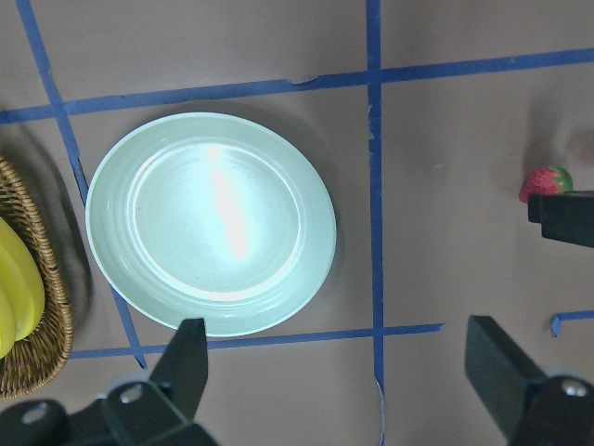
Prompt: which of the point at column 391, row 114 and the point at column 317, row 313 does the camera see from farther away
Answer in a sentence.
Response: Between the point at column 391, row 114 and the point at column 317, row 313, the greater distance from the camera belongs to the point at column 317, row 313.

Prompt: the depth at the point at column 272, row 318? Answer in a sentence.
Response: Seen from the camera, the point at column 272, row 318 lies at a depth of 38.2 cm.

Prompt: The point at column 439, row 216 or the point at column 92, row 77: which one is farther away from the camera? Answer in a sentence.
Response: Comparing the point at column 92, row 77 and the point at column 439, row 216, the more distant object is the point at column 439, row 216.

